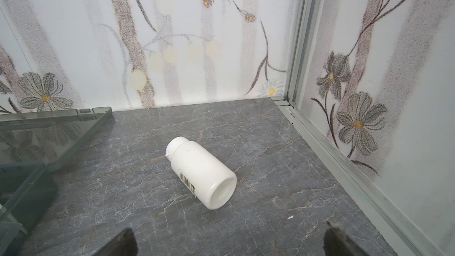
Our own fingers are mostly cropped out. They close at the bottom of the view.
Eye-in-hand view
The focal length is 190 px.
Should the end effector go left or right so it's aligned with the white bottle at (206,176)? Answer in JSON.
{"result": "left"}

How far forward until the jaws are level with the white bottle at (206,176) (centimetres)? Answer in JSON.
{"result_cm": 11.7}

